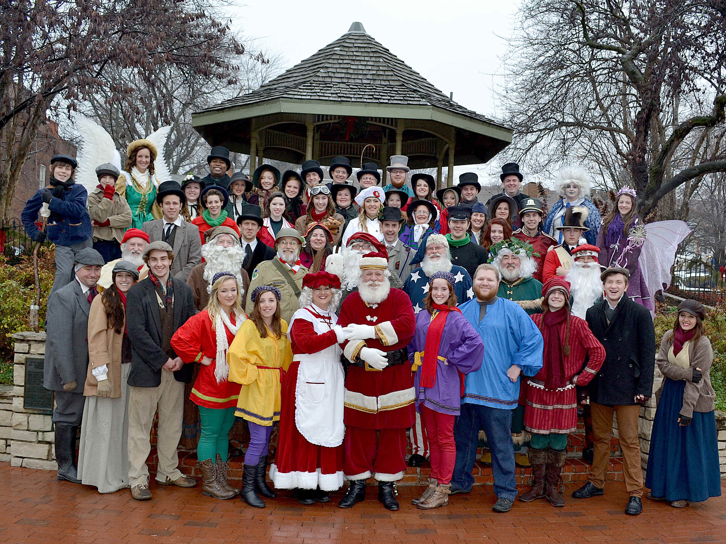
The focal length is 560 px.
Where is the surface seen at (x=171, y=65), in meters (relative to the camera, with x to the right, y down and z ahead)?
(-4.59, -4.95, 13.31)

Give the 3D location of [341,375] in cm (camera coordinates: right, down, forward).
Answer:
(-18, 88, 471)

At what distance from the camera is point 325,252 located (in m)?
5.87

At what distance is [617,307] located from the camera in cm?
507

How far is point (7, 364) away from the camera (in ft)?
22.1

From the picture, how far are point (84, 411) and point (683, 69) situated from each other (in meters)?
14.0

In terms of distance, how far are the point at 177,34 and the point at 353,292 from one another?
34.1 ft

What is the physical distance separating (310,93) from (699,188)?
20732 millimetres

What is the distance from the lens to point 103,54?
10171 millimetres

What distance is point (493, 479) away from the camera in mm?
5231

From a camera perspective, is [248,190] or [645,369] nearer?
[645,369]

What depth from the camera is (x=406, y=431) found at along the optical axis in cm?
533

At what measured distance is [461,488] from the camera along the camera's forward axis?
16.4 ft

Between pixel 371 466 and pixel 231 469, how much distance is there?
54.7 inches

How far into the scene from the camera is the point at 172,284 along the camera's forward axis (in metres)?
5.03

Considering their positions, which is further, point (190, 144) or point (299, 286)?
point (190, 144)

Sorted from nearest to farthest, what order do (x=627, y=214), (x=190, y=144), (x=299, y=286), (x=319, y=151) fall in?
(x=299, y=286), (x=627, y=214), (x=319, y=151), (x=190, y=144)

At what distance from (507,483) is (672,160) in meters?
20.9

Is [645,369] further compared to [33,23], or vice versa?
[33,23]

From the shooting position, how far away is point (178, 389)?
16.4 feet

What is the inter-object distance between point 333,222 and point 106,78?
365 inches

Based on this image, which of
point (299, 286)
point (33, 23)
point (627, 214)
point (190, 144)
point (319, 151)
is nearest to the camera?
point (299, 286)

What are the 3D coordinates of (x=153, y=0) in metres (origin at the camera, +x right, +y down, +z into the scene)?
(-4.19, -5.44, 11.11)
